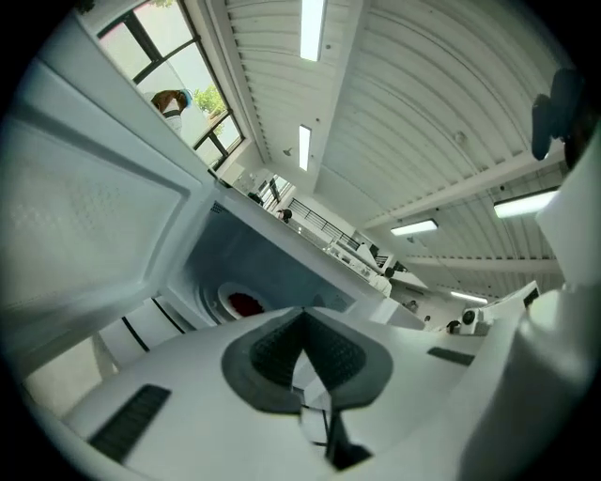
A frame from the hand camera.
What's the distance from my viewpoint to pixel (382, 152)? Tell me briefly. Pixel (382, 152) sits 1.51 m from the camera.
What's the distance from my viewpoint to pixel (256, 124)? Tell me briefly. Pixel (256, 124) sits 2.31 m from the camera.
What's the distance from my viewpoint to pixel (390, 131)? Tell me briefly. Pixel (390, 131) sits 1.19 m from the camera.
What's the distance from my viewpoint to pixel (332, 267)? Tell me briefly. Pixel (332, 267) sits 0.19 m from the camera.
